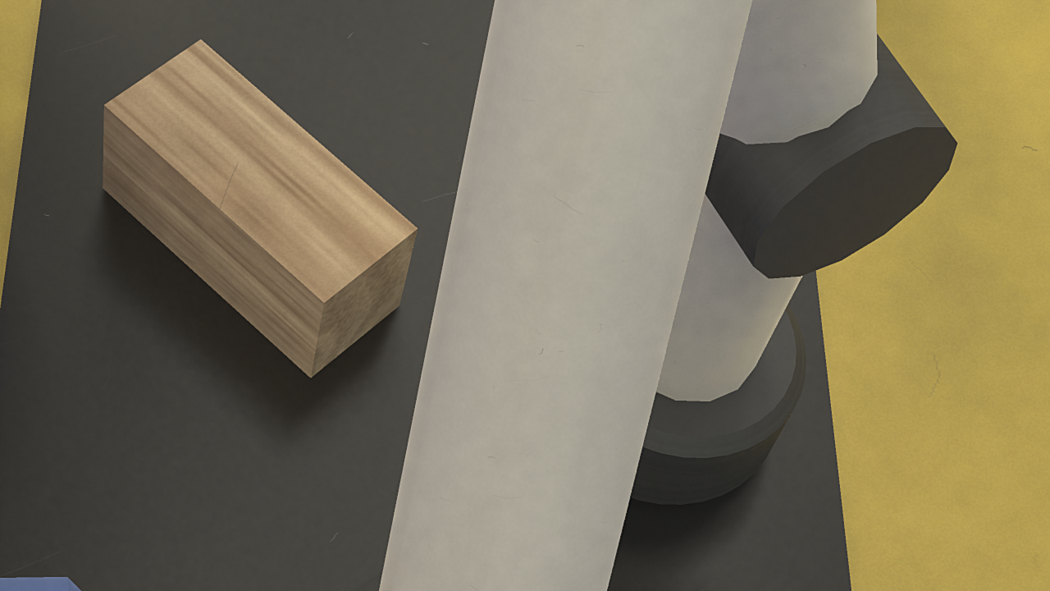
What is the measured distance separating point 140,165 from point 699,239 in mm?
166

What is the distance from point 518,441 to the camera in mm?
353

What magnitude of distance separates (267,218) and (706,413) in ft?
0.416

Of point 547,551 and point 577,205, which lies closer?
point 577,205

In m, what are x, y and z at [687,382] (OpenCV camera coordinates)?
(0.042, 0.023, 0.552)

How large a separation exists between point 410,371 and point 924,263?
6.50 inches

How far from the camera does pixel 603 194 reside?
0.335 meters

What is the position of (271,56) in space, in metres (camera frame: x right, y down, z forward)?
(-0.076, -0.072, 0.641)

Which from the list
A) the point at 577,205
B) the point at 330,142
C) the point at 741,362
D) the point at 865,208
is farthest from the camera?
the point at 330,142

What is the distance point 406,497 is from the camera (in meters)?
0.373

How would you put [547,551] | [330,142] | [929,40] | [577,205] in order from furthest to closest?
[929,40] → [330,142] → [547,551] → [577,205]

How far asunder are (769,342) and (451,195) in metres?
0.110

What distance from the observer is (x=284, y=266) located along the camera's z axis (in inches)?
21.87

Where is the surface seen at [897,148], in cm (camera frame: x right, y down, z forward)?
(8.1, -3.2, 46.1)

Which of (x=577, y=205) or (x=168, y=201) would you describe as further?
(x=168, y=201)

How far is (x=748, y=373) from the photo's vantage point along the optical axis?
564 mm

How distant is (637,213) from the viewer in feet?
1.109

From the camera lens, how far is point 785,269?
1.596ft

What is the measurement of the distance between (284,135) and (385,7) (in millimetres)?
96

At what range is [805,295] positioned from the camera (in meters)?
0.628

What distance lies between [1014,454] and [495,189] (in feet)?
1.030

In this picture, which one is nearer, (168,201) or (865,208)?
(865,208)

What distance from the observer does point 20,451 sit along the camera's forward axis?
1.826ft
